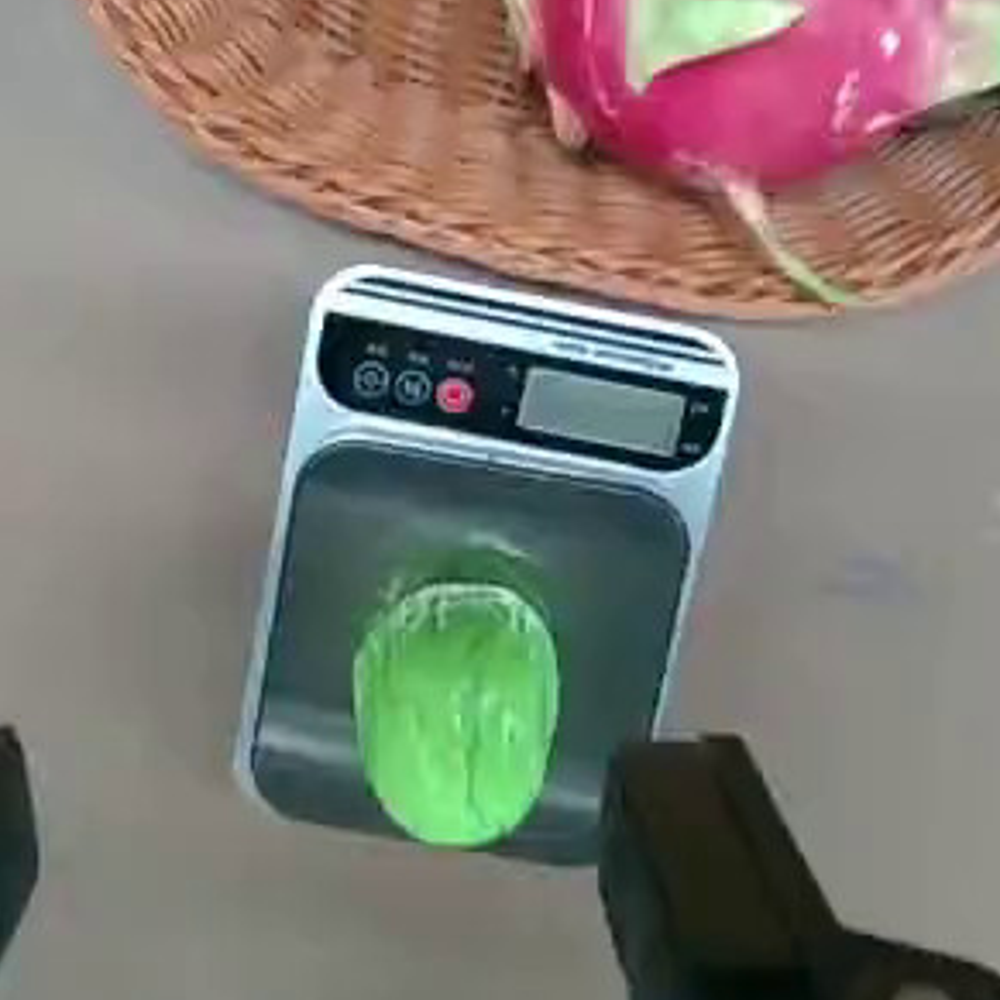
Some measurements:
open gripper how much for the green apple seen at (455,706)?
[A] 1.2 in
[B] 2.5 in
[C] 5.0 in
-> B
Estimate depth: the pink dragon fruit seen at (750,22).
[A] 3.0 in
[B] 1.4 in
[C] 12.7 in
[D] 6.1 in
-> C
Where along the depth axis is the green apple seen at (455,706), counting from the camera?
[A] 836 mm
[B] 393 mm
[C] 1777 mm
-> B
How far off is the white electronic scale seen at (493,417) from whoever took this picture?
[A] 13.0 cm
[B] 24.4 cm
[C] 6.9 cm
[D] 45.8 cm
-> D
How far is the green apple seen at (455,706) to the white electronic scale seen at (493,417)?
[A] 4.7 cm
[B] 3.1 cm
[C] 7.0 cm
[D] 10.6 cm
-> D
